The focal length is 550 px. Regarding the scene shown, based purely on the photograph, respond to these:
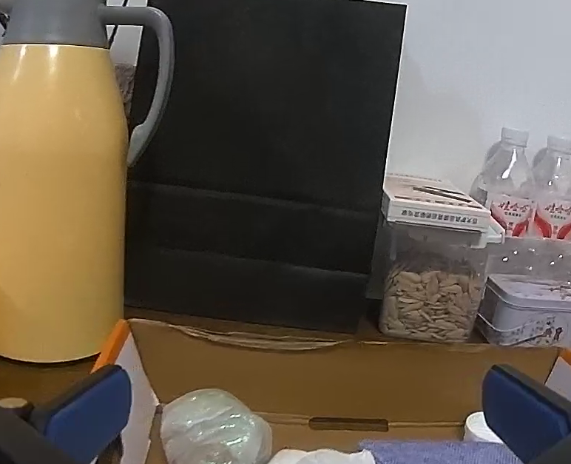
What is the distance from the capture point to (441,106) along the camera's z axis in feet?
2.010

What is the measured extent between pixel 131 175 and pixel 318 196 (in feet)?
0.605

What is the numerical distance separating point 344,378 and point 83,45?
31.2 cm

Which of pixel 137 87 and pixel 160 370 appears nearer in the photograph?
pixel 160 370

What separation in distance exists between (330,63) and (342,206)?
13.6 centimetres

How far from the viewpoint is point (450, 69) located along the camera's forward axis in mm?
602

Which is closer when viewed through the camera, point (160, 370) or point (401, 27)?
point (160, 370)

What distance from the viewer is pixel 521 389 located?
0.116 meters

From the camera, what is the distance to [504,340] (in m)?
0.530

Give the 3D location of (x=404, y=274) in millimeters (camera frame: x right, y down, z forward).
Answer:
(115, 41, 529)

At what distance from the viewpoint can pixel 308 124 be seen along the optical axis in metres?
0.511

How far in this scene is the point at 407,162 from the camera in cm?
62.9

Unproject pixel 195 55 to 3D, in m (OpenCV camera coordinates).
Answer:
(-0.087, -0.168, 0.508)

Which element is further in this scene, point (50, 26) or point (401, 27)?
point (401, 27)

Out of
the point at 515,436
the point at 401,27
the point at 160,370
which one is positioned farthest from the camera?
the point at 401,27

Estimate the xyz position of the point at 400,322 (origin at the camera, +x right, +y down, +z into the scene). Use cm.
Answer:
(11.5, 9.0, 54.1)

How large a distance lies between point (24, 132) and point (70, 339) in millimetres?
164

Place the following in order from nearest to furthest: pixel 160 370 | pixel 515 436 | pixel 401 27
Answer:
pixel 515 436
pixel 160 370
pixel 401 27

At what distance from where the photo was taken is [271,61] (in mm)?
504

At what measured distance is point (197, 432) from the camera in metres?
0.281

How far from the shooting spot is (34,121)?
0.369 m

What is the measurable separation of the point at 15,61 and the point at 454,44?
0.467 metres

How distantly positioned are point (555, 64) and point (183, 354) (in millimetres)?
541
